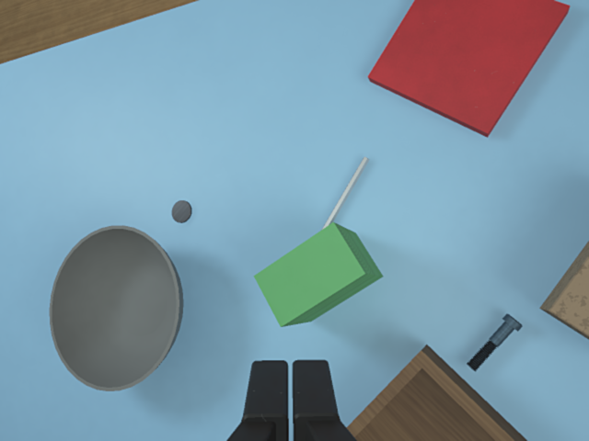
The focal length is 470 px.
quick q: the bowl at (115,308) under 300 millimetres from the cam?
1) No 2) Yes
1
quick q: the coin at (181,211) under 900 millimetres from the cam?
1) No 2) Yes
2
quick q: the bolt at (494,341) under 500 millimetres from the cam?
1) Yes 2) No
1
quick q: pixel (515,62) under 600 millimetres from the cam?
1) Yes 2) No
1
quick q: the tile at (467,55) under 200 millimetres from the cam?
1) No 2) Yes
1
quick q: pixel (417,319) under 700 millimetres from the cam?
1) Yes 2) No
1
